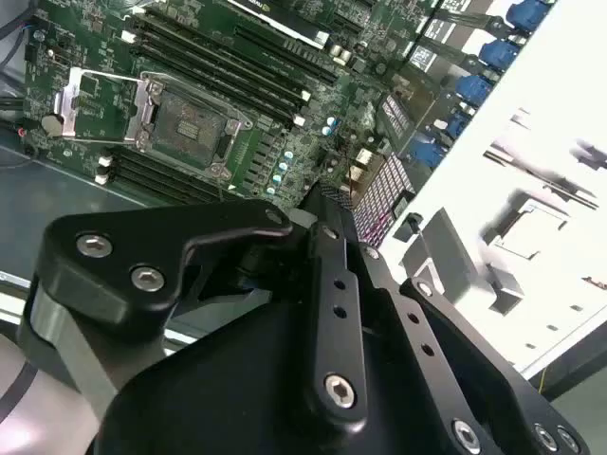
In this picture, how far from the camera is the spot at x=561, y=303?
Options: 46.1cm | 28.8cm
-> 46.1cm
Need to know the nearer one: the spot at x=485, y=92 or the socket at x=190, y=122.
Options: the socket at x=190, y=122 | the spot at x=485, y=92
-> the spot at x=485, y=92
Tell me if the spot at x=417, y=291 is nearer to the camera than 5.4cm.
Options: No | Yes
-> No
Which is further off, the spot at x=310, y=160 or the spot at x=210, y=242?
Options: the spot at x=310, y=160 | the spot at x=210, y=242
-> the spot at x=310, y=160
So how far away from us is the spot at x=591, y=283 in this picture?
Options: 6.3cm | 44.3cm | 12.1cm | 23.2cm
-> 44.3cm
